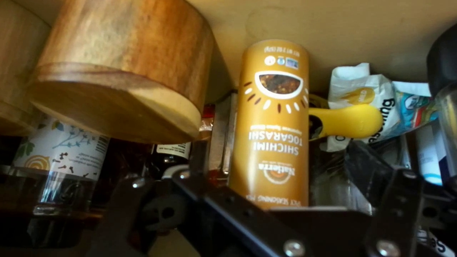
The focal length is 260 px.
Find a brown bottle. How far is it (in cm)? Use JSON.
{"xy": [271, 124], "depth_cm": 15.1}
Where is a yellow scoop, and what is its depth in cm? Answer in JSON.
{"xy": [346, 121], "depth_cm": 21.0}
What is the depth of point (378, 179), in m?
0.129
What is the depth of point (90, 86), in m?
0.118
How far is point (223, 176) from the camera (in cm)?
22.7
